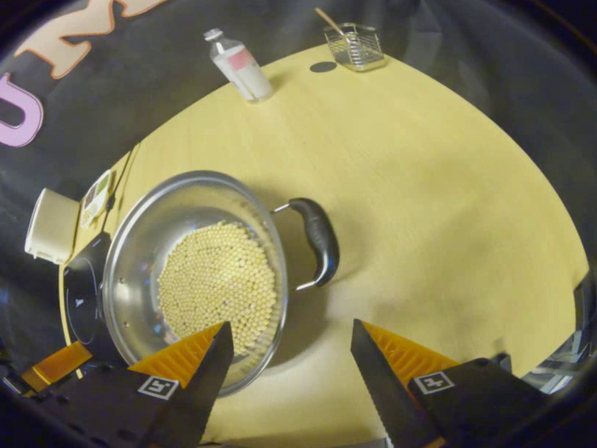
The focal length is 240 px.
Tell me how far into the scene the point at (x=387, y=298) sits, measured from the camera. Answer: ~8in
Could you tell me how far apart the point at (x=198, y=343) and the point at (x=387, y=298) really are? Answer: ~7in
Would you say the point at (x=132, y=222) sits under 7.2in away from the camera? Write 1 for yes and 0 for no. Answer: 0
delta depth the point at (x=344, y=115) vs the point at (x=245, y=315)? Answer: ~3in
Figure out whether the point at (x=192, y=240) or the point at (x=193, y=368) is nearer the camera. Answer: the point at (x=193, y=368)
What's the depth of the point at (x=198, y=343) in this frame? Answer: ~4in
